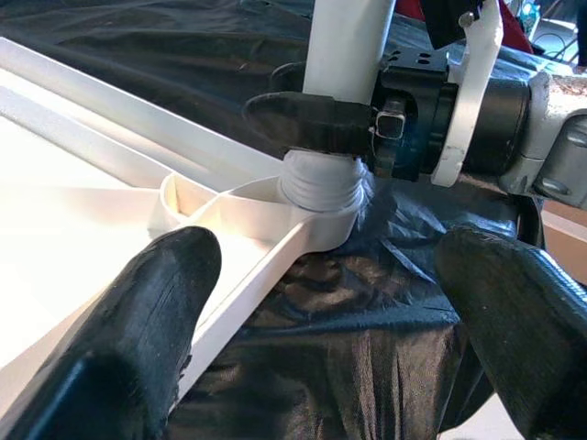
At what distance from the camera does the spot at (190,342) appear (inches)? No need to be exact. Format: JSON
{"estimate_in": 3}
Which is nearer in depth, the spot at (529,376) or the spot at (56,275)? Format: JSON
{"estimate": "spot at (529,376)"}
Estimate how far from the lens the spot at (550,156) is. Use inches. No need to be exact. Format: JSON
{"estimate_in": 6}
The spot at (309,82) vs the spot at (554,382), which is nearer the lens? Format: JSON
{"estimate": "spot at (554,382)"}
